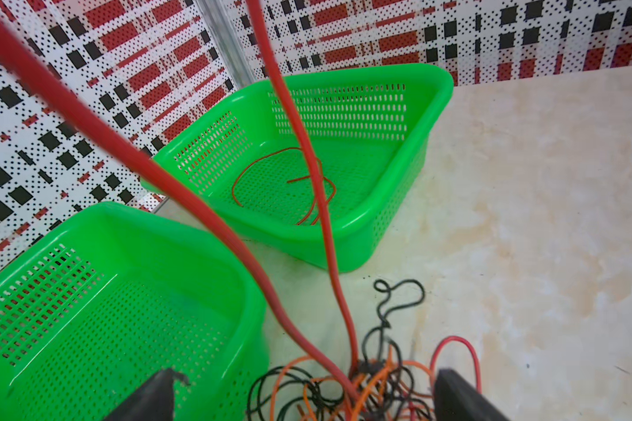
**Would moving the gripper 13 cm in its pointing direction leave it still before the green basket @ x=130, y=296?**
yes

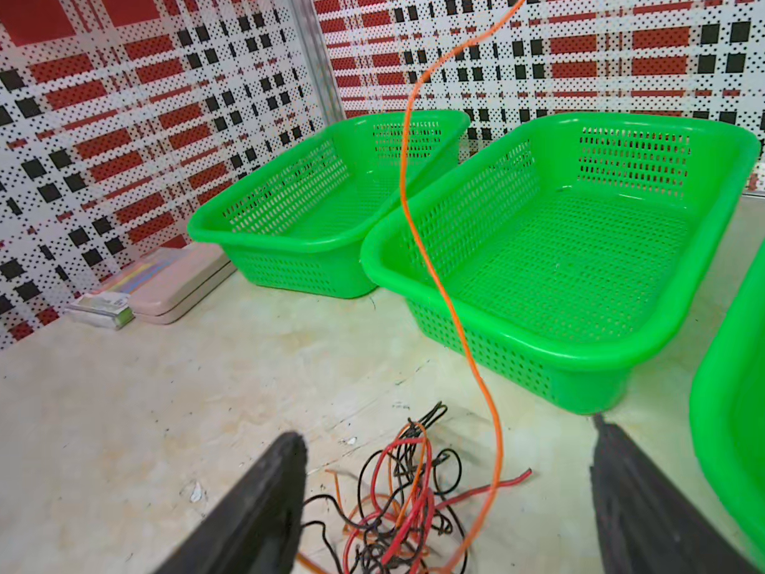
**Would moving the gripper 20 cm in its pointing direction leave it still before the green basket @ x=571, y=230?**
yes

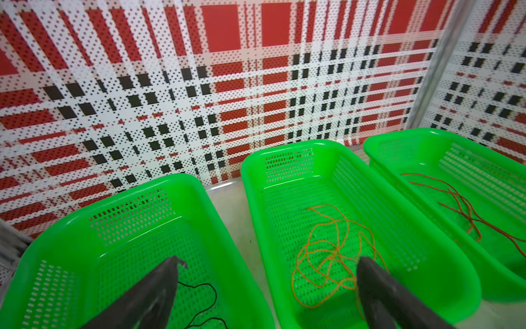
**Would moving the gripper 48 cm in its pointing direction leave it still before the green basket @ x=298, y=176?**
no

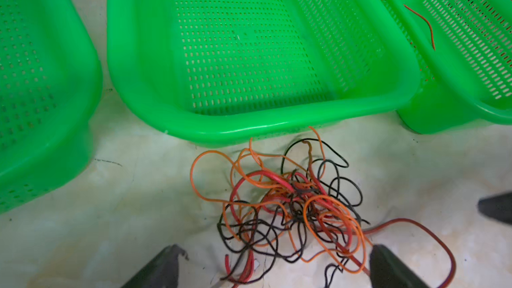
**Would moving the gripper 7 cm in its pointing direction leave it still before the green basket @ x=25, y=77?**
yes

